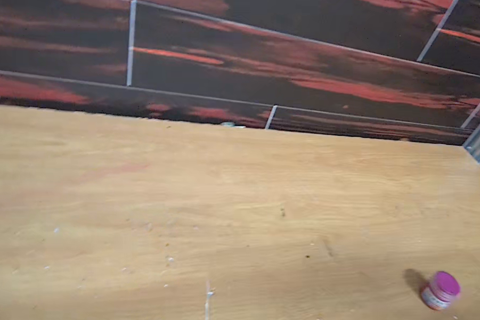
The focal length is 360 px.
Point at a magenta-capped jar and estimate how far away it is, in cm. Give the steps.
Pixel: (441, 290)
Edges: (426, 306), (454, 278)
Apparent span = √((454 − 426)² + (306 − 278)²) = 40 px
Actual span ≈ 4.4 cm
Distance from the camera = focal length × actual span ÷ apparent span = 360 × 4.4 ÷ 40 = 39.6 cm
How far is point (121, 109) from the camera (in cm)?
50.4
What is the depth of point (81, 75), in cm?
45.4
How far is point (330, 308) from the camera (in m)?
0.38
